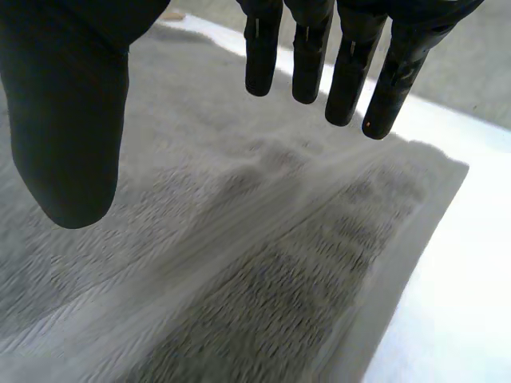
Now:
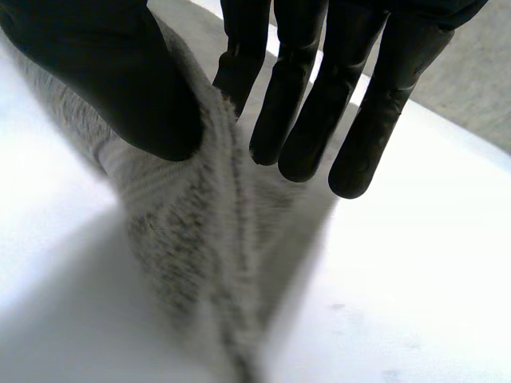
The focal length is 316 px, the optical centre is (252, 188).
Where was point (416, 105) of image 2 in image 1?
[498, 130]
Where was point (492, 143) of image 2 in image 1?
out of view
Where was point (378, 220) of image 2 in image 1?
[475, 281]
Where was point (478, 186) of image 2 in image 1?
out of view
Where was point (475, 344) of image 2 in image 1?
out of view
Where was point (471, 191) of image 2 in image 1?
out of view
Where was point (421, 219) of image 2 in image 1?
out of view
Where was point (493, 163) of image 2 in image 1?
out of view
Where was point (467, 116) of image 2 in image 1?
out of view
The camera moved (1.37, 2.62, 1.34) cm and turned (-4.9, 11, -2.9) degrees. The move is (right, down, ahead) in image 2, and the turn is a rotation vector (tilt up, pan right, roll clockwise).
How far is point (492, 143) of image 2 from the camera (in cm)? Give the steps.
Same point in image 1: out of view, so can't triangulate
Estimated depth ≈ 60.0 cm
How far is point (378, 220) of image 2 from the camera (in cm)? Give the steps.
Same point in image 1: (475, 281)
Lens distortion: small
With the camera's turn undone = (475, 281) rotated by (4.9, -11, 2.9) degrees = (387, 253)
Parallax in y = 253 - 220 = 33 px
Pixels from centre = 253 - 188 = 65 px
Depth = (focal length × move down - pixels from centre × move ahead) / parallax = (316 × 2.62 - 65 × 1.34) / 33 = (827.92 - 87.1) / 33 = 740.82 / 33 = 22.4 cm
